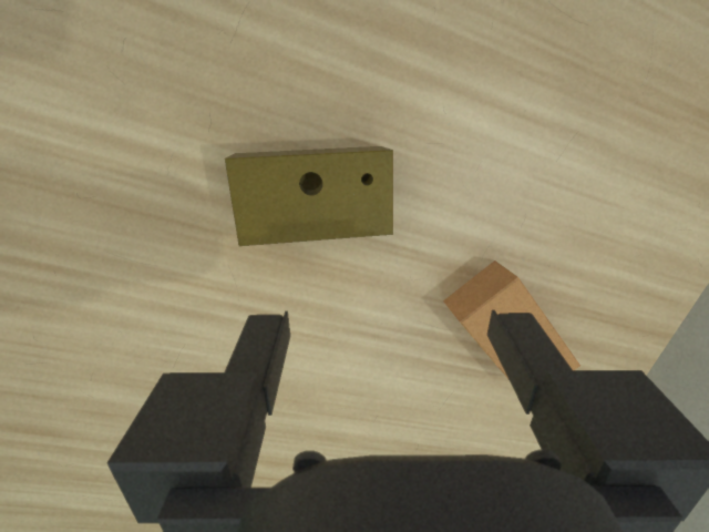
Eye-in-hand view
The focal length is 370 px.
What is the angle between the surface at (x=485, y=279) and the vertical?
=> 0 deg.
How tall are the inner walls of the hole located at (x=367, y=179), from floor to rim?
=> 1.0 centimeters.
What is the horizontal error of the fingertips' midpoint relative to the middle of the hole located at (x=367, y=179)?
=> 3.5 centimeters.
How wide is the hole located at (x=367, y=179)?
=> 0.5 centimeters.
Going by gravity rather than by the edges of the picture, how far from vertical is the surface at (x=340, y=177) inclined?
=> 90 deg.
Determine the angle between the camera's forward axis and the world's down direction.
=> 23 deg.
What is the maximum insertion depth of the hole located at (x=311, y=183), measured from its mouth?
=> 1.3 centimeters.
